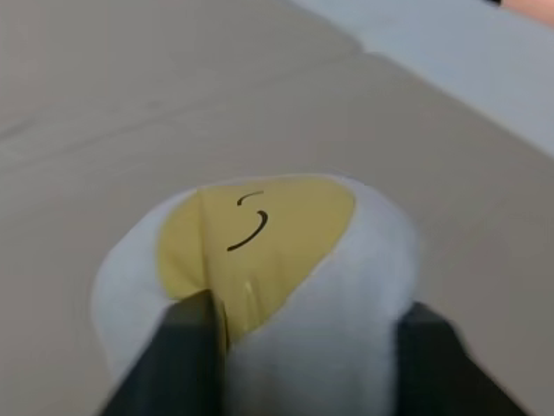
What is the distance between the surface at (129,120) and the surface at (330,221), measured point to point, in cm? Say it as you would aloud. sixteen centimetres
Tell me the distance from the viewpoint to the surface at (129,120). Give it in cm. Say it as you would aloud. twenty-two centimetres
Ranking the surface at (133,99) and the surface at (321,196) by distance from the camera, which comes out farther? the surface at (133,99)
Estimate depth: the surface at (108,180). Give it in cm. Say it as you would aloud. nineteen centimetres
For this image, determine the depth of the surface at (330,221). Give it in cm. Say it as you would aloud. eight centimetres
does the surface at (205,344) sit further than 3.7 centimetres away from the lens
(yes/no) yes
